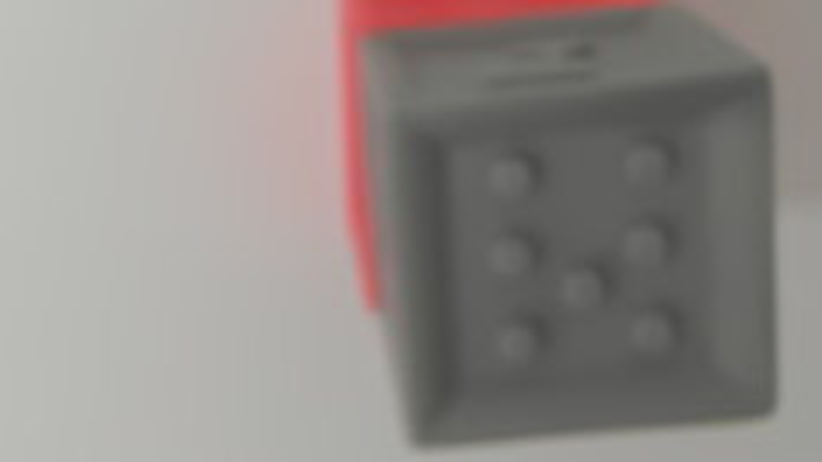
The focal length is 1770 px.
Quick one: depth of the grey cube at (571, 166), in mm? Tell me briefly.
The camera sees the grey cube at (571, 166) at a depth of 257 mm.
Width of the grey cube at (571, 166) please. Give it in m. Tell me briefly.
Side to side, the width of the grey cube at (571, 166) is about 0.058 m.
